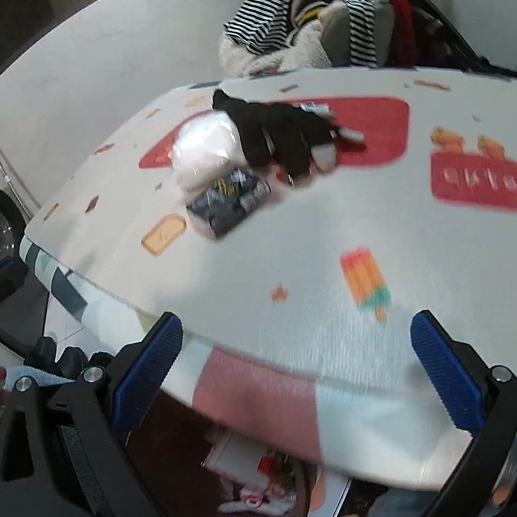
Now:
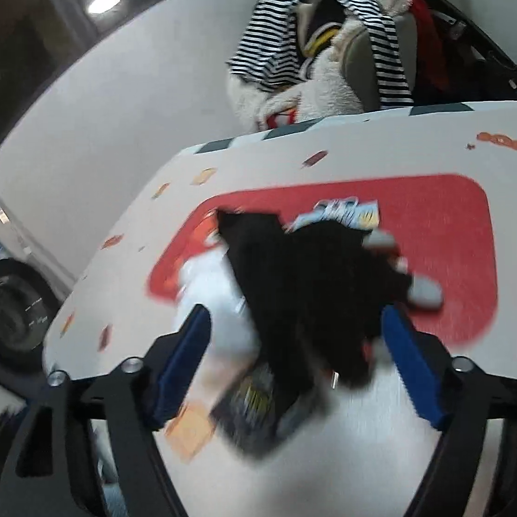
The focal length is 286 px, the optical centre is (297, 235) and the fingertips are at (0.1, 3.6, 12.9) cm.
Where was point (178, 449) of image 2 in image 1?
[150, 249]
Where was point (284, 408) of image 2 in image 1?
[246, 191]
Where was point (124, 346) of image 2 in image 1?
[111, 202]
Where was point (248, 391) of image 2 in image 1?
[219, 183]
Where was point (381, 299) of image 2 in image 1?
[323, 140]
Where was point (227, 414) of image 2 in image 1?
[201, 204]
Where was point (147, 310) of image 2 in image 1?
[137, 177]
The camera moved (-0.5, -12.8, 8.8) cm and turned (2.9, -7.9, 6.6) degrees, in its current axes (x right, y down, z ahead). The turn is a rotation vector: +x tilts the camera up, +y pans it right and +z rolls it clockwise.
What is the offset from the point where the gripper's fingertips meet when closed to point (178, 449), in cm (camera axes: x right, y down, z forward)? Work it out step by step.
Match in image 1: (150, 249)
Lens distortion: too large to triangulate
Depth ≈ 16.3 cm
Right of the camera ≈ -9.4 cm
Down from the camera ≈ 16.9 cm
From the fingertips = (right, down, depth) - fingertips = (-9.4, 16.9, 16.3) - (0.1, 3.6, 12.9) = (-9.5, 13.3, 3.4) cm
Between the fingers? no
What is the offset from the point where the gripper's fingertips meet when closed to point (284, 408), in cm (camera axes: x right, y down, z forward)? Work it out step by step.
Match in image 1: (246, 191)
Lens distortion: too large to triangulate
Depth ≈ 15.1 cm
Right of the camera ≈ -0.8 cm
Down from the camera ≈ 10.5 cm
From the fingertips = (right, down, depth) - fingertips = (-0.8, 10.5, 15.1) - (0.1, 3.6, 12.9) = (-0.9, 6.9, 2.2) cm
Between the fingers? no
